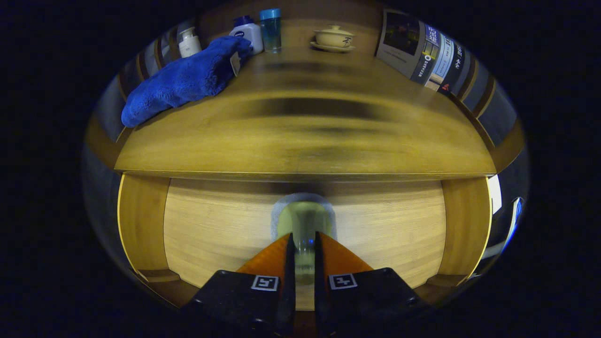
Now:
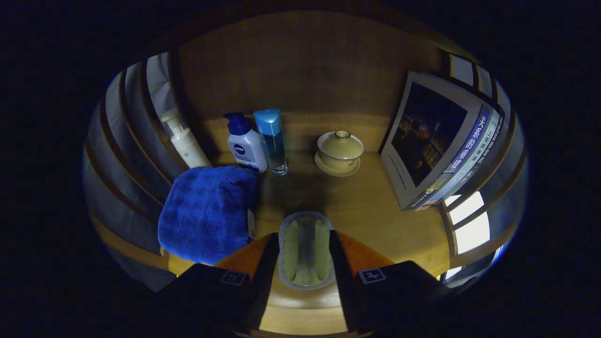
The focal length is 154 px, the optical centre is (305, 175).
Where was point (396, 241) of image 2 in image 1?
[415, 97]
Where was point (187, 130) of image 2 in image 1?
[195, 36]
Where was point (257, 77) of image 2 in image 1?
out of view
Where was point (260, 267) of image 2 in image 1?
on the gripper
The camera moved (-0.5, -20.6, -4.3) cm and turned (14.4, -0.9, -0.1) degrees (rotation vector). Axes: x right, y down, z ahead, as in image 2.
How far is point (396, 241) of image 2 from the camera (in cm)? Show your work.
Match in image 1: (415, 97)
Lens distortion: too large to triangulate
Depth by eye ≈ 20.2 cm
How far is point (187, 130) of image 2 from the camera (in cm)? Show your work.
Match in image 1: (195, 36)
Lens distortion: too large to triangulate
Depth by eye ≈ 20.9 cm
